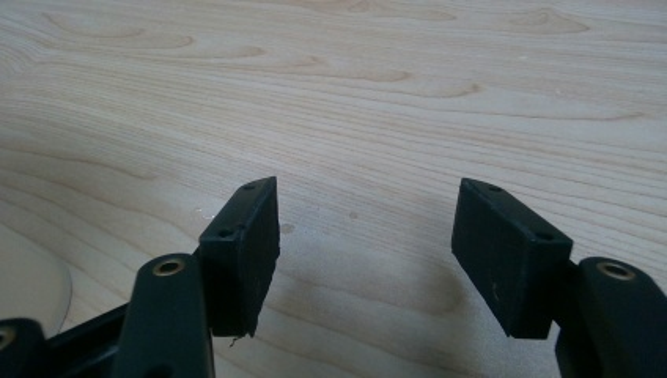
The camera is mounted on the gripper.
In this image, pixel (427, 62) is behind pixel (233, 178) by roughly 3.1 cm.
Seen from the camera, pixel (313, 122) lies at a depth of 15.8 cm.
From the lens, pixel (16, 260) is about 13.1 cm away.
